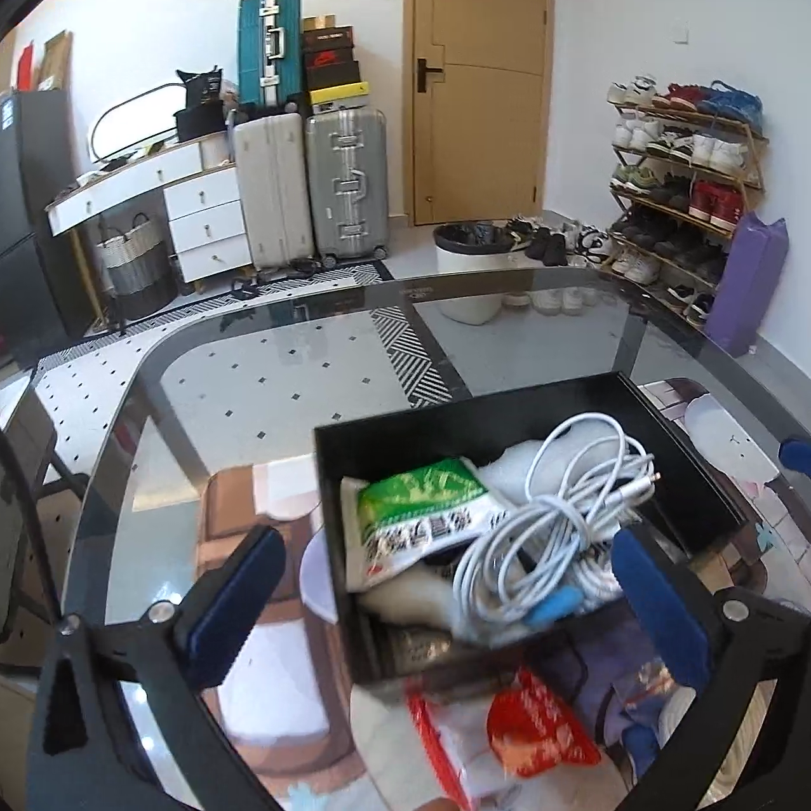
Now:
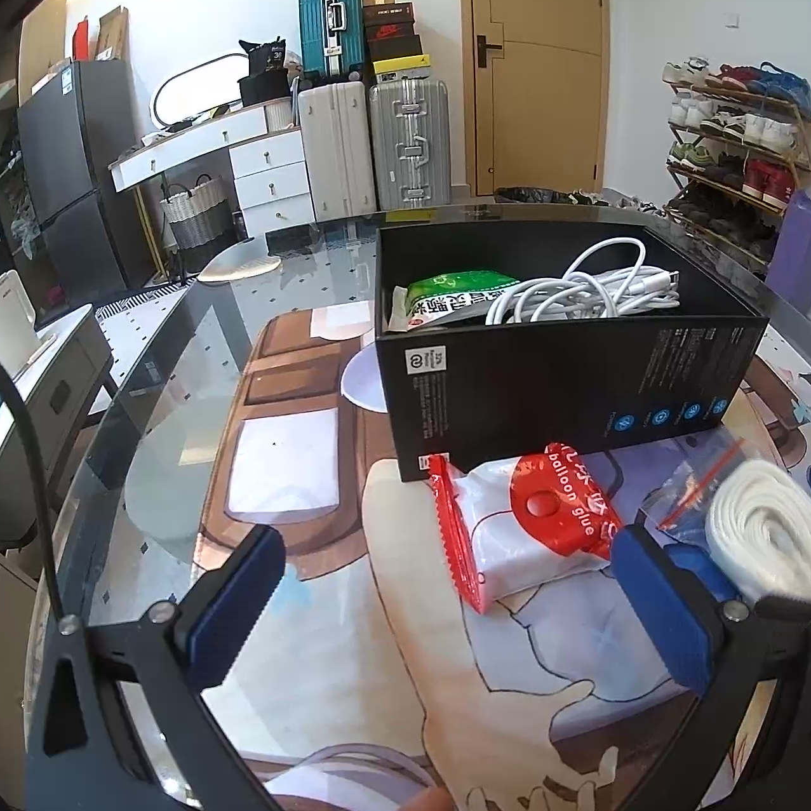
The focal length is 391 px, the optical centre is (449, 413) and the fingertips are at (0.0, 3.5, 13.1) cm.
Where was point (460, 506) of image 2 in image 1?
[443, 746]
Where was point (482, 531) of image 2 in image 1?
[467, 774]
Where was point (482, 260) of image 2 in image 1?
[438, 437]
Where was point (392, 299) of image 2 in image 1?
[340, 502]
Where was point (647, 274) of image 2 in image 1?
[624, 479]
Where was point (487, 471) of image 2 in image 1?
[463, 715]
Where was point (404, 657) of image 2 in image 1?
out of view
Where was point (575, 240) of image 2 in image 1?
[540, 406]
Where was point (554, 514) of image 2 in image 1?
[527, 745]
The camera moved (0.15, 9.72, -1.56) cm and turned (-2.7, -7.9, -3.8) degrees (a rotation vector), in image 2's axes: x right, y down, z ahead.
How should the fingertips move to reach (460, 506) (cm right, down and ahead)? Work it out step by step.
Same point in image 1: (443, 746)
Lens distortion: too large to triangulate
Estimated depth: about 13.6 cm
Right of the camera = (x - centre x) * depth / focal length = (460 - 449) * 13.6 / 391 = 0.4 cm
Down from the camera = (y - centre y) * depth / focal length = (506 - 413) * 13.6 / 391 = 3.2 cm
From the fingertips = (right, down, depth) - fingertips = (0.4, 3.2, 13.6) - (0.0, 3.5, 13.1) = (0.4, -0.3, 0.5) cm
Between the fingers? maybe
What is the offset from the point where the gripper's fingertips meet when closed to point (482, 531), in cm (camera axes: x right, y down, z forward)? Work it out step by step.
Same point in image 1: (467, 774)
Lens distortion: too large to triangulate
Estimated depth: about 12.5 cm
Right of the camera = (x - centre x) * depth / focal length = (482 - 449) * 12.5 / 391 = 1.1 cm
Down from the camera = (y - centre y) * depth / focal length = (531 - 413) * 12.5 / 391 = 3.8 cm
From the fingertips = (right, down, depth) - fingertips = (1.1, 3.8, 12.5) - (0.0, 3.5, 13.1) = (1.1, 0.3, -0.6) cm
Between the fingers? yes
